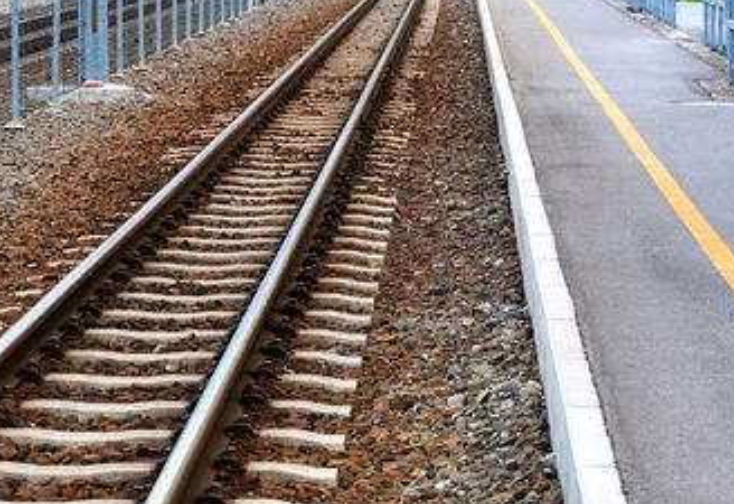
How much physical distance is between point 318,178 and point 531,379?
213 inches

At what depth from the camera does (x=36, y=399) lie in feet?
28.0

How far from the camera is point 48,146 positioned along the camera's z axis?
57.6 ft

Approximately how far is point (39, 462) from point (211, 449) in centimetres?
65

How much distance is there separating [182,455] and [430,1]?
35618mm

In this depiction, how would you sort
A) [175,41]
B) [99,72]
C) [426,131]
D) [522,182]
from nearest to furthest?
[522,182]
[426,131]
[99,72]
[175,41]

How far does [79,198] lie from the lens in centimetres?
1439

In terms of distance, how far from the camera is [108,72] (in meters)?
23.3

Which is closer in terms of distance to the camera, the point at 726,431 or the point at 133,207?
the point at 726,431

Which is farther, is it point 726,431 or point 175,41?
point 175,41

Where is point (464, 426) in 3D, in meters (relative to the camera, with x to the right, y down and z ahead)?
(0.40, 0.72, 8.45)

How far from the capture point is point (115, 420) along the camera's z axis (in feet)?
27.2

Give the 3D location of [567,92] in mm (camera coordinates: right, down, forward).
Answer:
(1978, -1569, 20156)

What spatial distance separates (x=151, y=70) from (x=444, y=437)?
17.7 m

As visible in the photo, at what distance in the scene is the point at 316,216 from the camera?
12.9m

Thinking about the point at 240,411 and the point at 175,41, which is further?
the point at 175,41

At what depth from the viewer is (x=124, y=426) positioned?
823 centimetres

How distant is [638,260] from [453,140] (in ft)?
23.5

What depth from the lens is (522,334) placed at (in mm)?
9951

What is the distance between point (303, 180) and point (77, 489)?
7.75 meters

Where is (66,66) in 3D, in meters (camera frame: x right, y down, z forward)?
(-3.84, -2.37, 25.95)

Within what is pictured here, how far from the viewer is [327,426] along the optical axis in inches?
331

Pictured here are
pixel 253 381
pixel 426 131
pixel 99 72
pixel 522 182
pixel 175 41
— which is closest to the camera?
pixel 253 381
